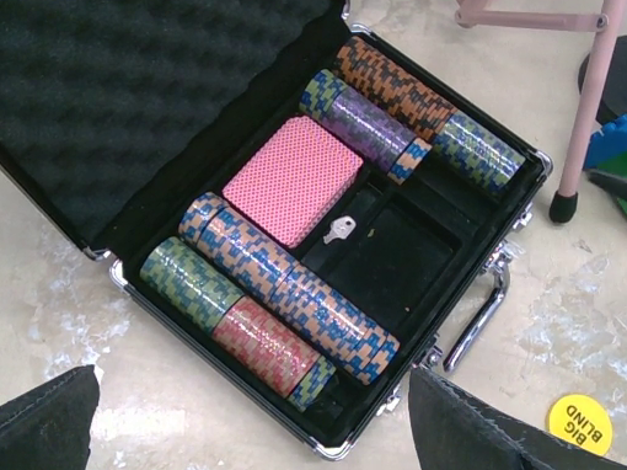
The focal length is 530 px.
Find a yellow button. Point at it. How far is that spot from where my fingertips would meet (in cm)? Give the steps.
Where the fingertips would meet: at (252, 378), depth: about 14.8 cm
Yellow button: at (578, 418), depth: about 40.0 cm
Forward = object depth - fingertip depth = 40.0 - 14.8 = 25.2 cm
Right of the fingertips: about 23.5 cm
Down from the fingertips: about 7.3 cm
Straight-line distance = sqrt(forward^2 + right^2 + down^2) = sqrt(25.2^2 + 23.5^2 + 7.3^2) = 35.2 cm
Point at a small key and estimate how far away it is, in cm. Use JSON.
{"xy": [343, 224], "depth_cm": 42.3}
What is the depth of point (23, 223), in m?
0.41
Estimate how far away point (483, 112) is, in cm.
43.1
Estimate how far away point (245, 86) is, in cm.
41.1
